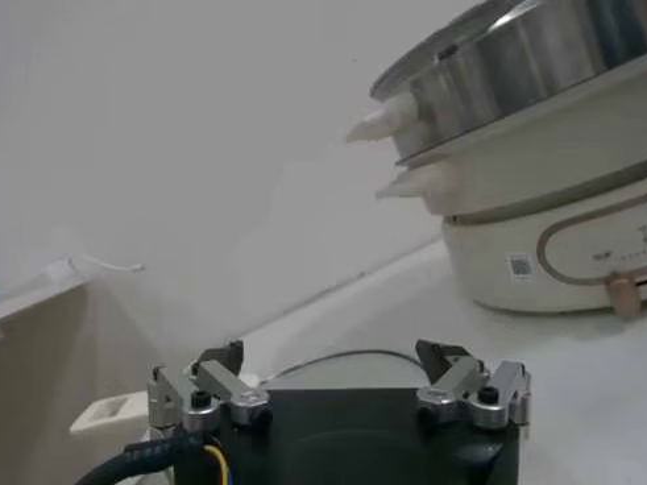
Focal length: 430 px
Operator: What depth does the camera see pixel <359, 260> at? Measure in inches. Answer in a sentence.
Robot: I'd say 29.1 inches.
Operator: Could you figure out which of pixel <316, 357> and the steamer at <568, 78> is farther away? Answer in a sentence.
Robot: Pixel <316, 357> is further.
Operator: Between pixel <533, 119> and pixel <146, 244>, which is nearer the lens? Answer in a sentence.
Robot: Pixel <533, 119> is the nearer one.
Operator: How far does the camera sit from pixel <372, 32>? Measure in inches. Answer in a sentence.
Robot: It's roughly 27.6 inches from the lens.
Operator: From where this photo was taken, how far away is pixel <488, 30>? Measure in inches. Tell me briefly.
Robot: 10.9 inches from the camera.
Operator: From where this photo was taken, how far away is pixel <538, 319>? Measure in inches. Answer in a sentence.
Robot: It's about 13.8 inches away.
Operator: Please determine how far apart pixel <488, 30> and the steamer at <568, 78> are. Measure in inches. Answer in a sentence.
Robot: The distance is about 2.3 inches.
